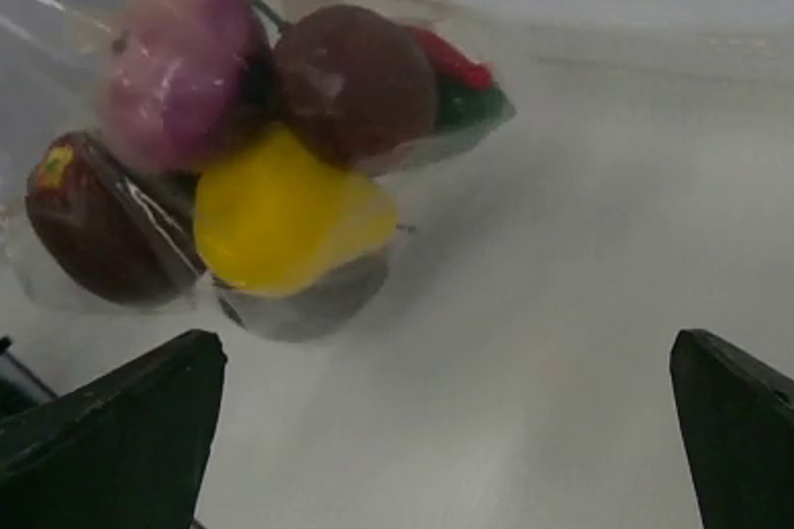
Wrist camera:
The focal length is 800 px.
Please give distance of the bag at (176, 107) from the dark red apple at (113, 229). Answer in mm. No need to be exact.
Close to 53 mm.
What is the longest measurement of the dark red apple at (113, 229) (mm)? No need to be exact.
Best guess, 69 mm.
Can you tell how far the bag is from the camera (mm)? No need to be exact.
275 mm, roughly.
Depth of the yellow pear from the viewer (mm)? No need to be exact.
289 mm.
